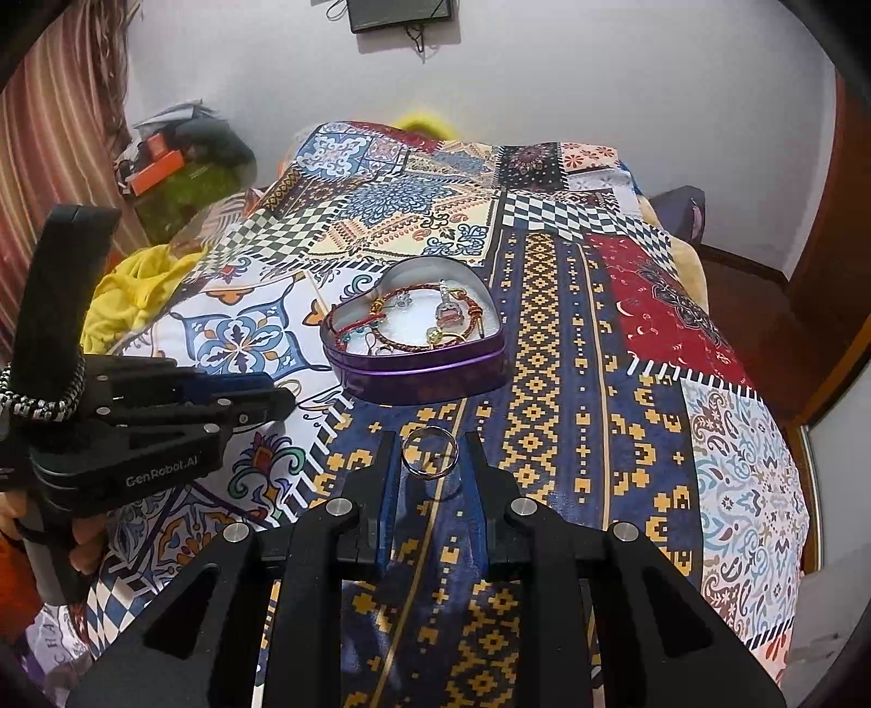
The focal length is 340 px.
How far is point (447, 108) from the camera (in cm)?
107.9
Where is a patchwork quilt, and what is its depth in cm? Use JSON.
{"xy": [627, 412], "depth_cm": 14.6}
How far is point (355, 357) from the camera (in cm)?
16.0
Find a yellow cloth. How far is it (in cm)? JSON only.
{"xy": [152, 286], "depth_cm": 45.7}
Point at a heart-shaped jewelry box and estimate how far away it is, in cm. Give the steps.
Position in the image: (461, 370)
Opposite edges: (325, 354), (498, 313)
Apparent size = sqrt((498 - 325)^2 + (354 - 313)^2) = 178 px
True size ≈ 9.2 cm
Depth = focal length * true size / apparent size = 340 * 9.2 / 178 = 17.6 cm
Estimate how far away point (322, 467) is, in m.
0.157
